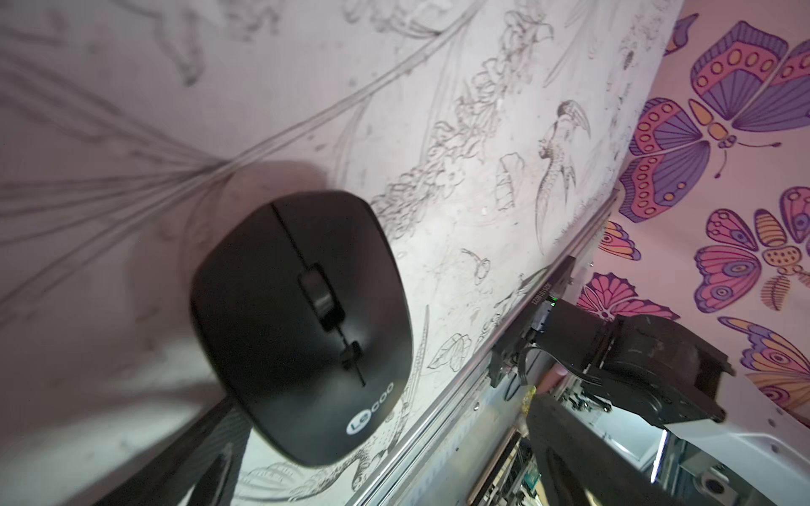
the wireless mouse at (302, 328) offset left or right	Left: 0.022 m
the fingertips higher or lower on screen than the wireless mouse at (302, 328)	Lower
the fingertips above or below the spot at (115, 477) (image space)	Above
